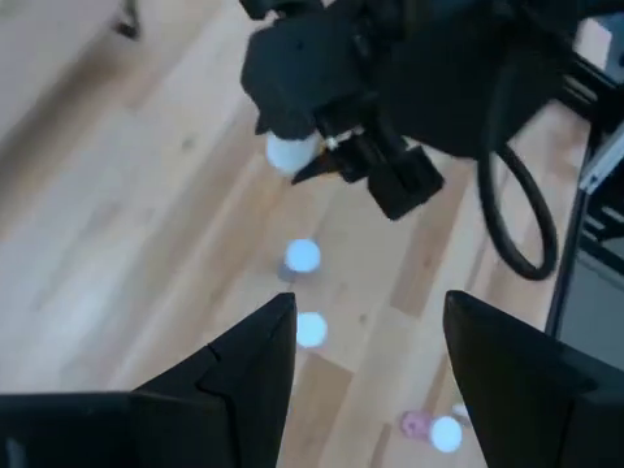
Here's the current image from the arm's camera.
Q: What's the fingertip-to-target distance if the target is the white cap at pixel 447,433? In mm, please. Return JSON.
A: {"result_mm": 272}
